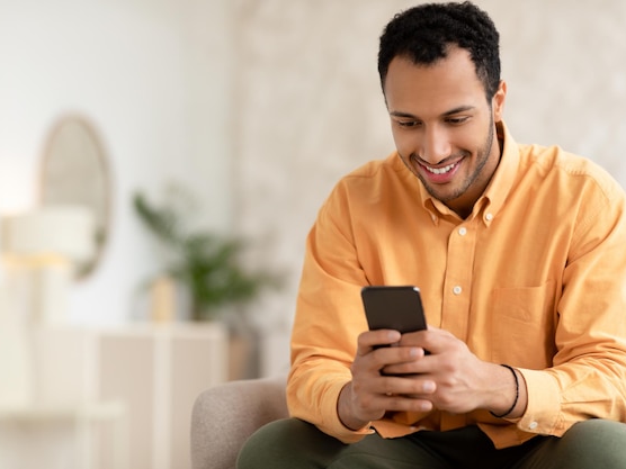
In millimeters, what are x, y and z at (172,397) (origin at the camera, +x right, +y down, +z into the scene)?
(-710, 827, 4989)

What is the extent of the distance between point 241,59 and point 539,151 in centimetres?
425

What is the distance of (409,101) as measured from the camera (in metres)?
1.72

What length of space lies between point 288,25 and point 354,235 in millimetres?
4043

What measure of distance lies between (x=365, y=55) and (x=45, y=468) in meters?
2.74

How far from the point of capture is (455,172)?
1.77 meters

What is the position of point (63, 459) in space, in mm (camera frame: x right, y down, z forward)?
(-1199, 1083, 4741)

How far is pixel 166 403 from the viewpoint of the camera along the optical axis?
4.93 meters

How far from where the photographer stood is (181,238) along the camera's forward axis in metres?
5.70

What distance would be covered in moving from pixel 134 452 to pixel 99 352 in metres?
0.57

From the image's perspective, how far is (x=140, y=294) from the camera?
555 cm

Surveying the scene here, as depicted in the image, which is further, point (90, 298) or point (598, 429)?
point (90, 298)

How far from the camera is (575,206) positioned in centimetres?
177

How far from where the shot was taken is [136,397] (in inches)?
190

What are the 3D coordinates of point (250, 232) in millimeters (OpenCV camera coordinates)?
(-375, -14, 5899)

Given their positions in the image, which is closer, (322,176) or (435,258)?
(435,258)

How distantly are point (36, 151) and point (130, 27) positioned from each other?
106cm

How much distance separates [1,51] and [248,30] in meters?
1.73

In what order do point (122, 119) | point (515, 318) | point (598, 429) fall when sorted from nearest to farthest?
point (598, 429) < point (515, 318) < point (122, 119)

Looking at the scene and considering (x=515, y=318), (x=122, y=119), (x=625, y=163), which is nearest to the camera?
(x=515, y=318)

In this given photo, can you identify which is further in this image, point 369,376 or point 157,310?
point 157,310

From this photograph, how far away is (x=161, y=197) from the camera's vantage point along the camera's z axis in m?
5.75

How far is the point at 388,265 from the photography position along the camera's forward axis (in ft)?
6.11
